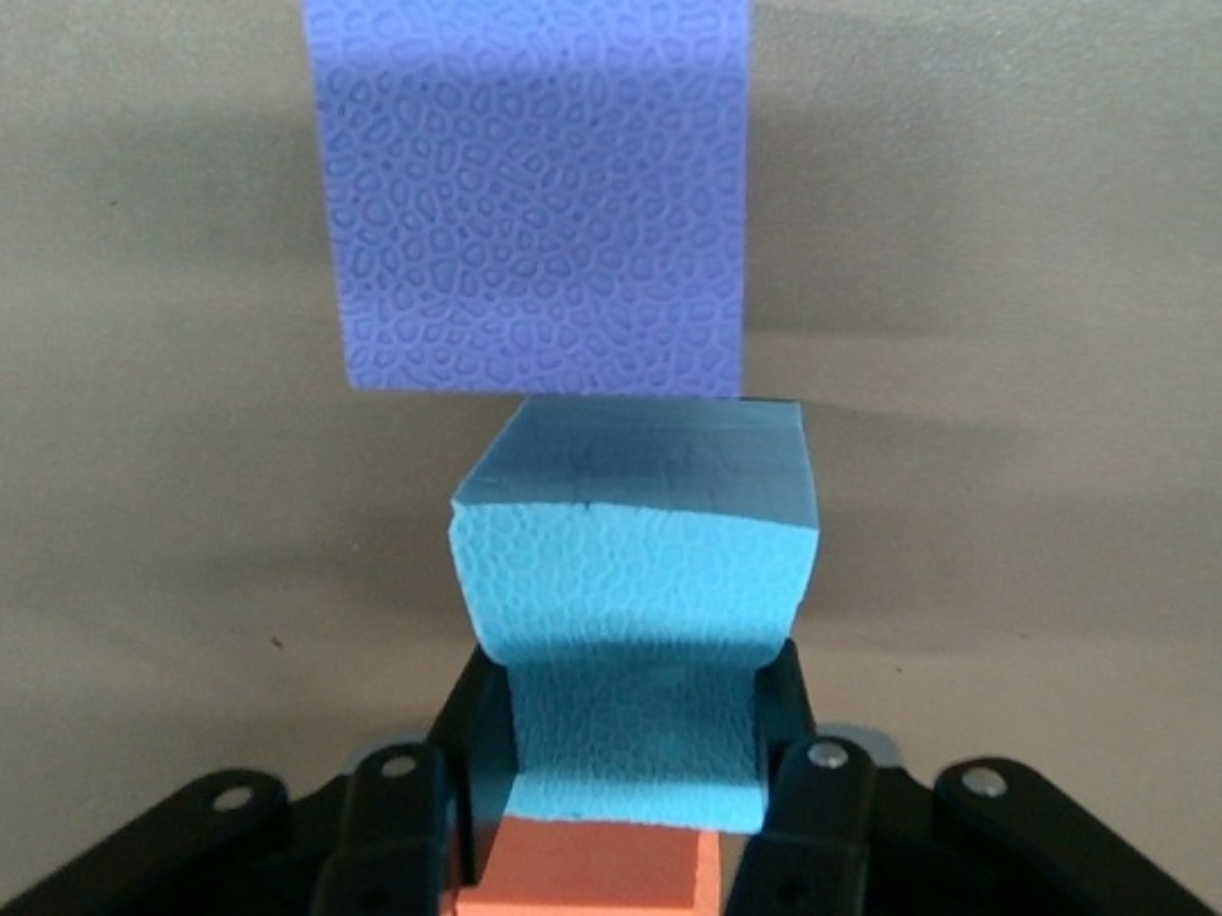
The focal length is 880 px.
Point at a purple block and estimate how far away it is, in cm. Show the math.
Location: (531, 123)
Opposite edges: (325, 180), (742, 180)
Span in pixels = 742 - 325 = 417 px
Actual span ~ 5.9 cm
Distance = focal length * actual span / span in pixels = 880 * 5.9 / 417 = 12.5 cm
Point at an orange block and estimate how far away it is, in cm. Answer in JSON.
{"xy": [549, 869], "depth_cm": 18.2}
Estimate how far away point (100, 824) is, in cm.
25.3
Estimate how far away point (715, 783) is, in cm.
14.3
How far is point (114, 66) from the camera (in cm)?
18.3
